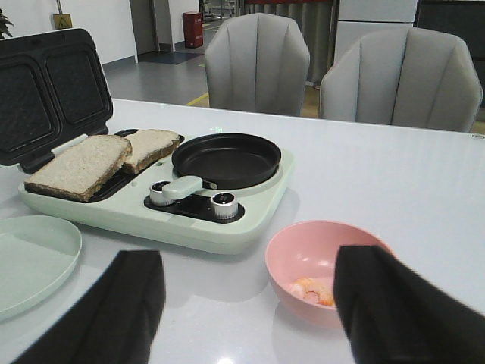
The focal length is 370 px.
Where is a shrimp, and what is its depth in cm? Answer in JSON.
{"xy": [305, 287], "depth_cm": 39.9}
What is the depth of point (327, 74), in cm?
126.7
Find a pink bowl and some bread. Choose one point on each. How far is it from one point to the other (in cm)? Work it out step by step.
Pink bowl: at (301, 250), depth: about 42.6 cm
Bread: at (79, 171), depth: about 51.9 cm
Offset in the image plane: about 30.6 cm
Depth offset = 51.9 - 42.6 = 9.3 cm
Straight-line distance = sqrt(offset in the image plane^2 + depth offset^2) = sqrt(30.6^2 + 9.3^2) = 32.0 cm
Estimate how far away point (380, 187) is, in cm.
62.3
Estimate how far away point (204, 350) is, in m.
0.355
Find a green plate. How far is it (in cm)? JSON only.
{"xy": [39, 246], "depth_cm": 48.7}
